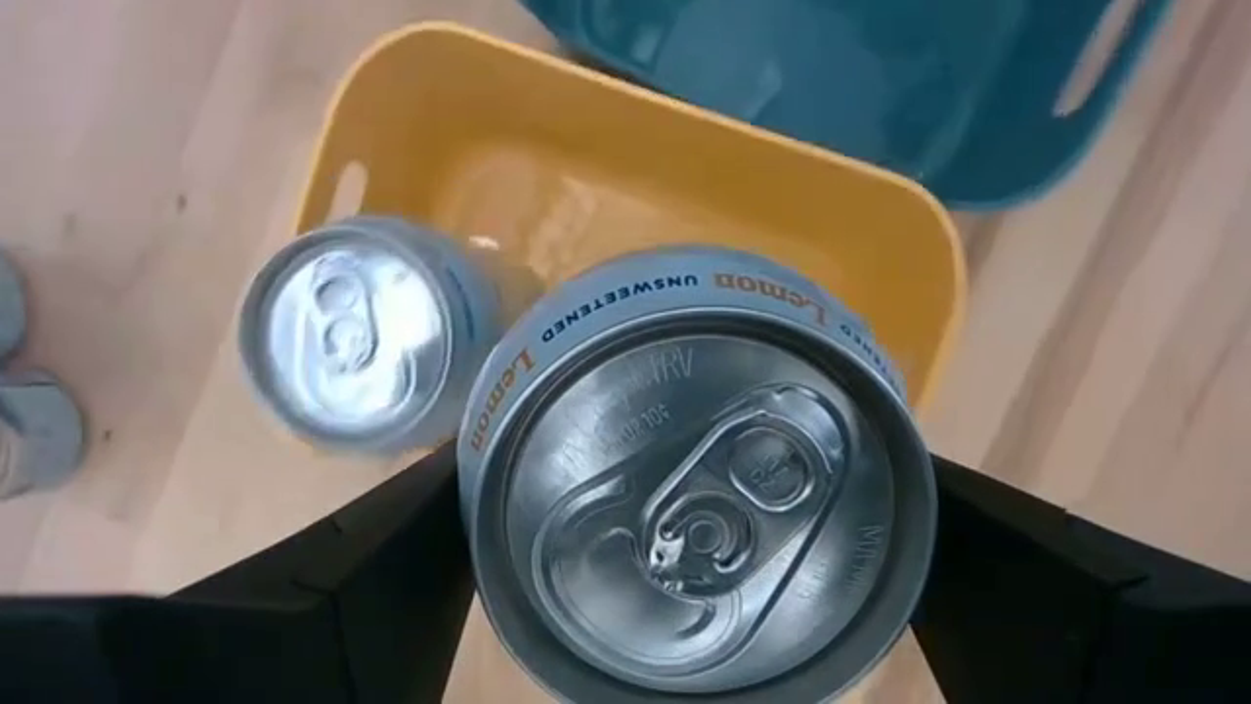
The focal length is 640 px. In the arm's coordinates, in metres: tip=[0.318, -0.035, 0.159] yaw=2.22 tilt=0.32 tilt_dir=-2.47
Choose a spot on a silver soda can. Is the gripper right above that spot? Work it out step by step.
Silver soda can: at (696, 472)
Where the gripper would land: (689, 468)
Offset right in the picture ≈ -0.002 m
Offset up in the picture ≈ 0.007 m
Picture right, in the arm's axes = (cos(yaw), sin(yaw)) = (cos(2.22), sin(2.22)) = (-0.605, 0.797)
Picture up, in the arm's axes = (-sin(yaw), cos(yaw)) = (-0.797, -0.605)
Move = offset right · picture right + offset up · picture up = -0.002 · (-0.605, 0.797) + 0.007 · (-0.797, -0.605) = (-0.004, -0.006) m
New position = tip + move = (0.318, -0.035) + (-0.004, -0.006) = (0.314, -0.041) m
Distance to move = √((-0.004)² + (-0.006)²) = 0.007 m
Lined up (within 0.02 m)? 0.007 < 0.02, so yes
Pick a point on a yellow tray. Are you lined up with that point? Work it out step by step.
Yellow tray: at (561, 167)
Where the gripper would land: (689, 468)
Offset right in the picture ≈ -0.042 m
Offset up in the picture ≈ 0.096 m
Picture right, in the arm's axes = (cos(yaw), sin(yaw)) = (cos(2.22), sin(2.22)) = (-0.605, 0.797)
Picture up, in the arm's axes = (-sin(yaw), cos(yaw)) = (-0.797, -0.605)
Move = offset right · picture right + offset up · picture up = -0.042 · (-0.605, 0.797) + 0.096 · (-0.797, -0.605) = (-0.051, -0.092) m
New position = tip + move = (0.318, -0.035) + (-0.051, -0.092) = (0.267, -0.127) m
Distance to move = √((-0.051)² + (-0.092)²) = 0.105 m
Lined up (within 0.02 m)? 0.105 ≥ 0.02, so no
